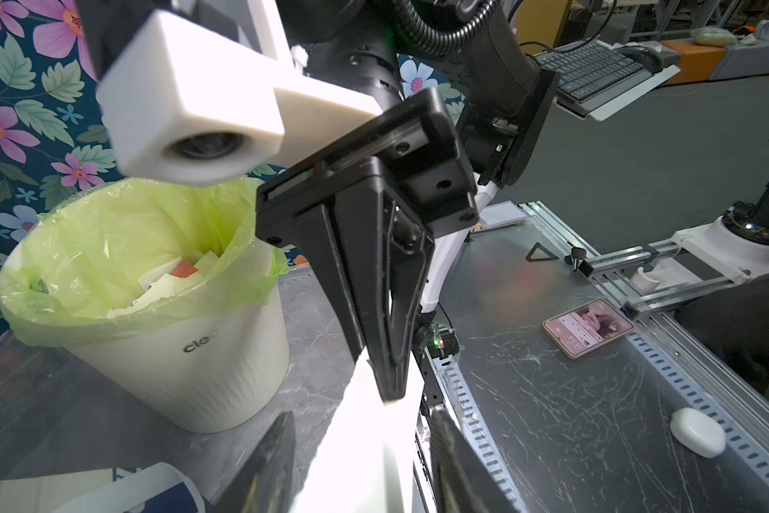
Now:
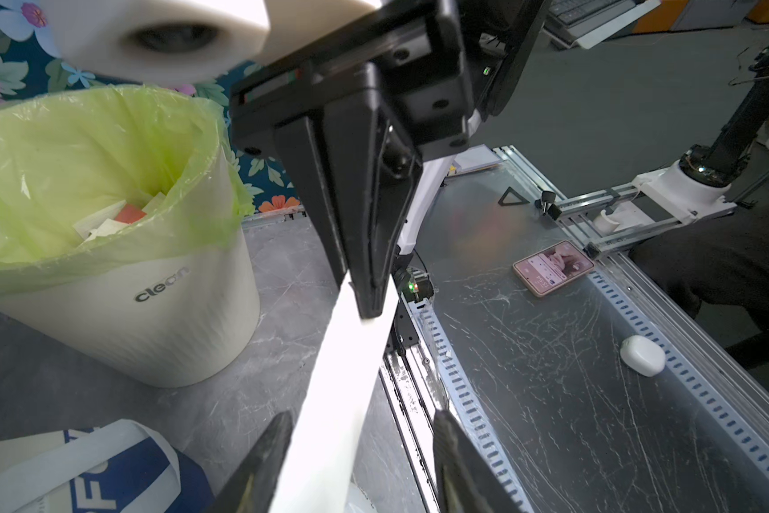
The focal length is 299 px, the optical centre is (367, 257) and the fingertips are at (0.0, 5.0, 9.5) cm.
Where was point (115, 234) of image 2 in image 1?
[175, 296]
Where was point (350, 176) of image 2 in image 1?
[362, 253]
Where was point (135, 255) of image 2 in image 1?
[187, 313]
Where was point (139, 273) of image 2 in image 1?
[189, 327]
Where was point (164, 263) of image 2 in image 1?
[210, 319]
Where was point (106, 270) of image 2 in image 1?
[163, 326]
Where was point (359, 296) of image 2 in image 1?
[378, 375]
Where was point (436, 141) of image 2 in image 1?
[444, 218]
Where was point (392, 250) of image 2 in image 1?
[411, 323]
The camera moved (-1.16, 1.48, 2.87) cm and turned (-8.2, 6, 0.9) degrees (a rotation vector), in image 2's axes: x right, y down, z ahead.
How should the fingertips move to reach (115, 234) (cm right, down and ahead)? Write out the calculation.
In image 1: (175, 296)
Lens distortion: small, but non-square pixels can throw off triangulation
Depth by eye ≈ 23.1 cm
Right of the camera ≈ -19.4 cm
Down from the camera ≈ -1.6 cm
Offset = (right, down, depth) − fingertips = (-19.4, -1.6, 23.1) − (0.0, 5.0, 9.5) = (-19.4, -6.6, 13.6) cm
If I closed now, would that point be between the fingertips? no
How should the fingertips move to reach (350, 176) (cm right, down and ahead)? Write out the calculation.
In image 1: (362, 253)
Lens distortion: small, but non-square pixels can throw off triangulation
Depth by eye ≈ 11.2 cm
Right of the camera ≈ -0.6 cm
Down from the camera ≈ -2.8 cm
Offset = (right, down, depth) − fingertips = (-0.6, -2.8, 11.2) − (0.0, 5.0, 9.5) = (-0.6, -7.8, 1.7) cm
If I closed now, would that point be between the fingertips? no
